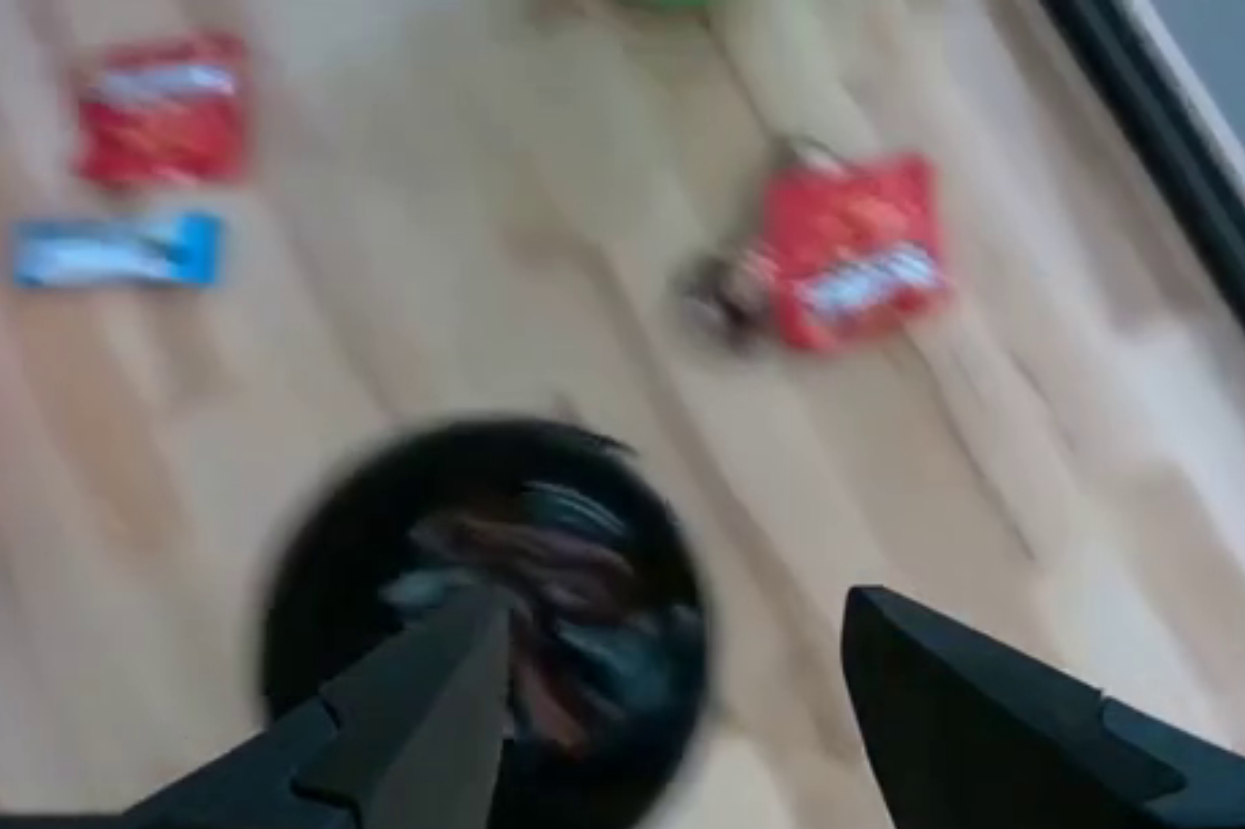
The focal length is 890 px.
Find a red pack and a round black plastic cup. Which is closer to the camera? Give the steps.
Red pack: at (161, 91), depth: about 40.7 cm
Round black plastic cup: at (433, 460), depth: about 30.8 cm
Depths: 30.8 < 40.7
Answer: round black plastic cup
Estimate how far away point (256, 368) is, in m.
0.40
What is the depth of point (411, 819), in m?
0.07
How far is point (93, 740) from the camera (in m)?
0.39
